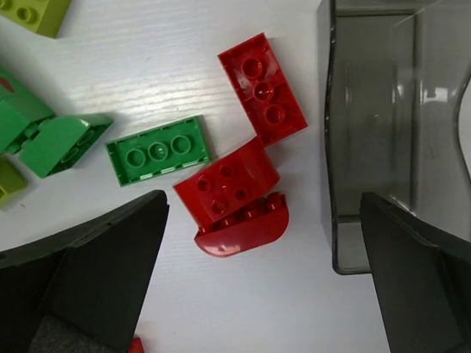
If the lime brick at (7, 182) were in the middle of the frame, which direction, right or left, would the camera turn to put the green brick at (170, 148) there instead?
right
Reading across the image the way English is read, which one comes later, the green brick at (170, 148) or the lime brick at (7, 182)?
the green brick
